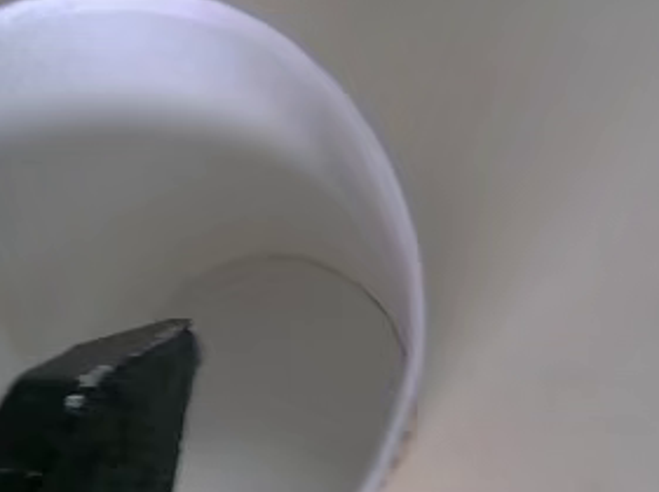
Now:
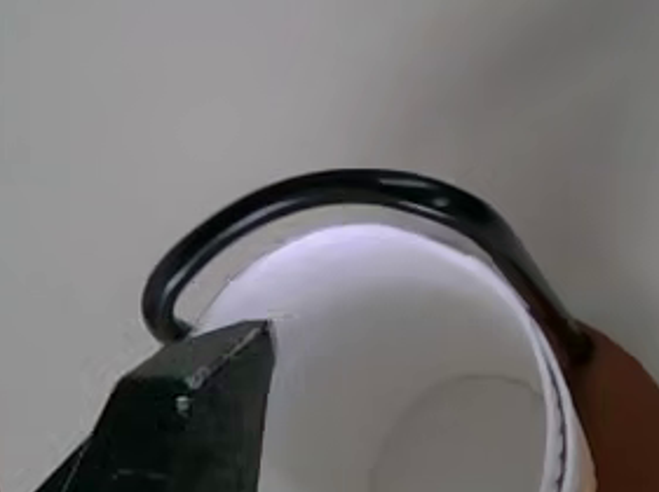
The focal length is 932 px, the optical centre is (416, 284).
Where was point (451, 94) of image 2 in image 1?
out of view
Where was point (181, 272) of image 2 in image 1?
moved
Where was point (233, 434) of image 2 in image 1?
on the gripper
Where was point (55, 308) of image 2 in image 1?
out of view
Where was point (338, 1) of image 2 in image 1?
out of view
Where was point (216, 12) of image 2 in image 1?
out of view
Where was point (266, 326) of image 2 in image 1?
on the gripper
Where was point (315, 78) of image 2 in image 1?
out of view
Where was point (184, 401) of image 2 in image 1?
on the gripper
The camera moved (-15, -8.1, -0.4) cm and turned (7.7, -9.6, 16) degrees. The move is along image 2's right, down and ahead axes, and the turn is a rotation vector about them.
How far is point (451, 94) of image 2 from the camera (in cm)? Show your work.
Same point in image 1: out of view, so can't triangulate
Depth ≈ 27.7 cm
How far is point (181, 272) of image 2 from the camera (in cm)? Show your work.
Same point in image 1: it moved, so can't triangulate
Depth ≈ 15.7 cm
